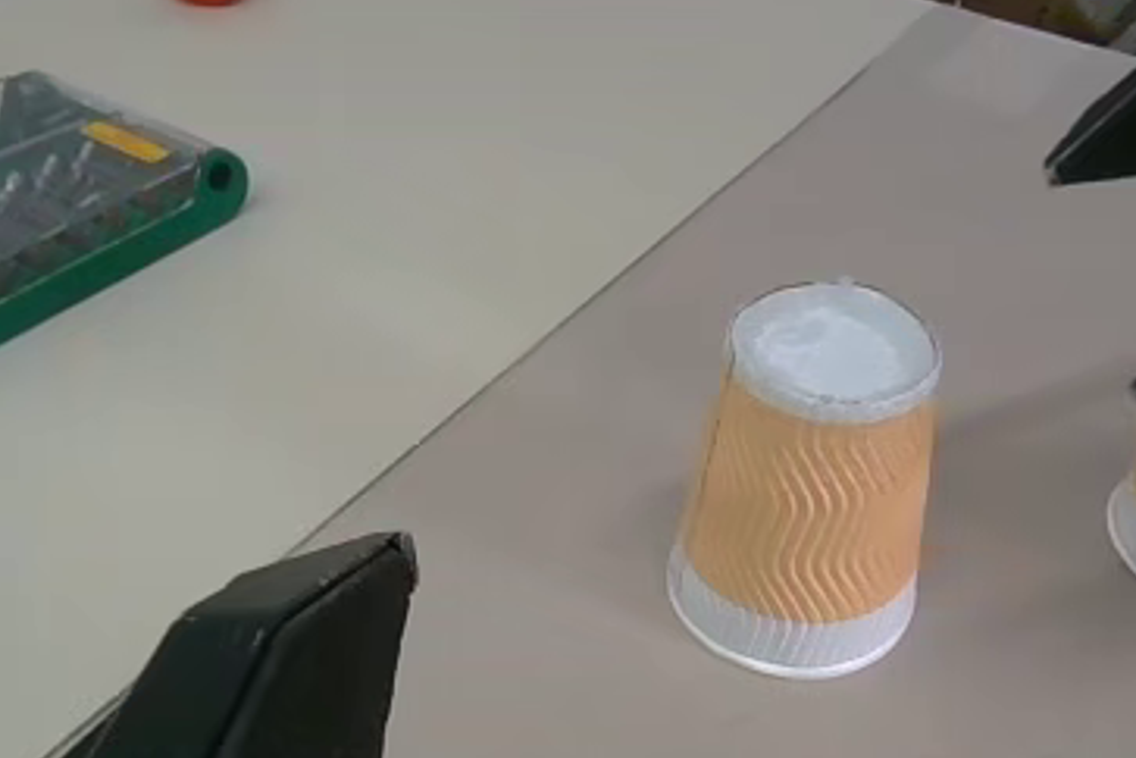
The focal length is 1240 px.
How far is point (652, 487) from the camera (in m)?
0.379
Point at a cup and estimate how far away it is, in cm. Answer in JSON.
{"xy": [799, 534], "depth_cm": 30.4}
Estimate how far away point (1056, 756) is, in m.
0.314
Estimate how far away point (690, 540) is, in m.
0.329
